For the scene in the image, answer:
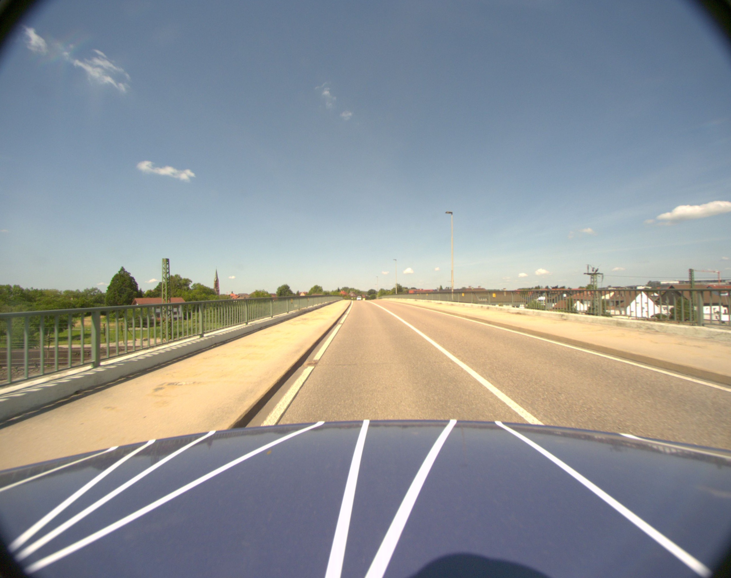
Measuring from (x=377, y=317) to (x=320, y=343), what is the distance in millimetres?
7798

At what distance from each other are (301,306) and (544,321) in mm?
13183

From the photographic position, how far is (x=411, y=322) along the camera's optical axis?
12.5m

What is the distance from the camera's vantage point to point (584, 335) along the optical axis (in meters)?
7.26

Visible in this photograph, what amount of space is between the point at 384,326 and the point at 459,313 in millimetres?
5465

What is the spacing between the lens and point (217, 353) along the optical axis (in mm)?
6333

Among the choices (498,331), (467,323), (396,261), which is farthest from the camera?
(396,261)

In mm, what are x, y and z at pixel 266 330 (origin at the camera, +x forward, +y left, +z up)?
(9877, 3856, -1480)

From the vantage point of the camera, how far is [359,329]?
36.7 feet

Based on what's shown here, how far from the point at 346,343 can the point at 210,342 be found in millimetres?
3725

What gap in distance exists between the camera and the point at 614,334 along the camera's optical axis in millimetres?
7331

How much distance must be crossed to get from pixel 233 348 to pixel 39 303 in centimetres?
8309

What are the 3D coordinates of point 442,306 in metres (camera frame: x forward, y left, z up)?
(22.35, -6.58, -1.23)

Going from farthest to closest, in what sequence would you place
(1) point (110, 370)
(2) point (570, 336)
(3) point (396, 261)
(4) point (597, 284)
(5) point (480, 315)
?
1. (3) point (396, 261)
2. (4) point (597, 284)
3. (5) point (480, 315)
4. (2) point (570, 336)
5. (1) point (110, 370)

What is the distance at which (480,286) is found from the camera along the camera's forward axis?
77.0m

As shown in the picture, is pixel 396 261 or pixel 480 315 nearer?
pixel 480 315

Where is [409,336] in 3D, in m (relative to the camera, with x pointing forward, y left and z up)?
(8.88, -1.49, -1.55)

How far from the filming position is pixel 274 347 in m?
7.04

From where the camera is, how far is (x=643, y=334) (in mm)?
7008

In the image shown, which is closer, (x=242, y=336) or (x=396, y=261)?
(x=242, y=336)

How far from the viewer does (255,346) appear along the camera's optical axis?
23.6ft

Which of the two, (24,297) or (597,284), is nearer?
(597,284)

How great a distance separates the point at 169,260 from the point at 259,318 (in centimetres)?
1951
